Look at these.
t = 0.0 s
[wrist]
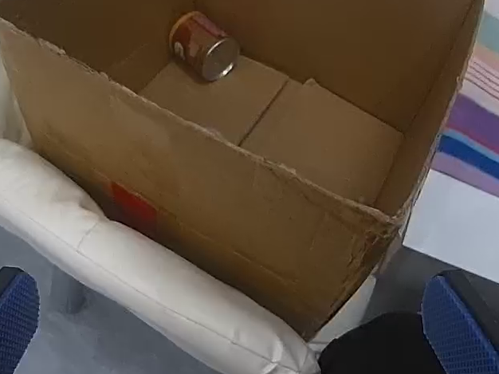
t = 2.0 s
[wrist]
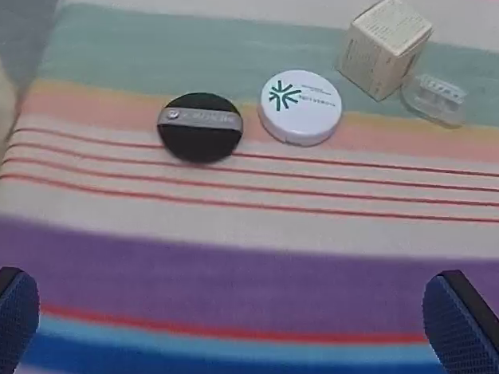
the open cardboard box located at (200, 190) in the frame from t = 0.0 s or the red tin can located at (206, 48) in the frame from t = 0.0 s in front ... The open cardboard box
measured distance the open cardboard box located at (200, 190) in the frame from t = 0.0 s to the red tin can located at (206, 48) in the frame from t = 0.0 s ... 26 cm
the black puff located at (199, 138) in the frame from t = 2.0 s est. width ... 6 cm
